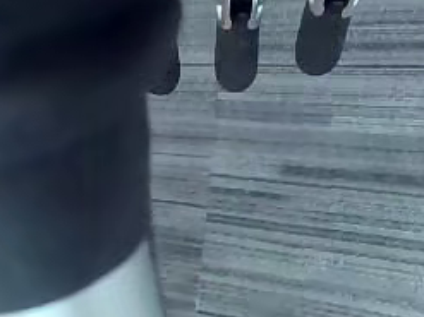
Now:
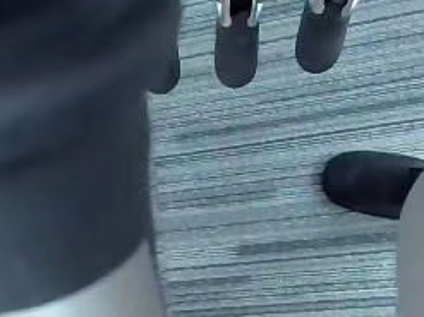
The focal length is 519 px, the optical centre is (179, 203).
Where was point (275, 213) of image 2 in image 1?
[325, 138]
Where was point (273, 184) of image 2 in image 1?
[330, 109]
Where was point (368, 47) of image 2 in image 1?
out of view
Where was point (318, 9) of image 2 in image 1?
on the gripper
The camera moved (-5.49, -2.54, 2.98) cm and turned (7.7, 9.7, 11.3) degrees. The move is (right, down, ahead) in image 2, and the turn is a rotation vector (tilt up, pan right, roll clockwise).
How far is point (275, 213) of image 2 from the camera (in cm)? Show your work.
Same point in image 1: (325, 138)
Lens distortion: small
Corrected for the turn = (325, 138) rotated by (-7.7, -9.7, -11.3) degrees = (225, 191)
Parallax in x = 225 − 275 = -50 px
Pixels from centre = 225 − 179 = 46 px
Depth = (focal length × move right − pixels from centre × move ahead) / parallax = (519 × (-5.49) − 46 × 2.98) / (-50) = (-2849.31 − 137.08) / (-50) = -2986.39 / (-50) = 59.7 cm
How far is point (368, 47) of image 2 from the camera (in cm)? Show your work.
Same point in image 1: out of view, so can't triangulate
Estimated depth ≈ 57.4 cm
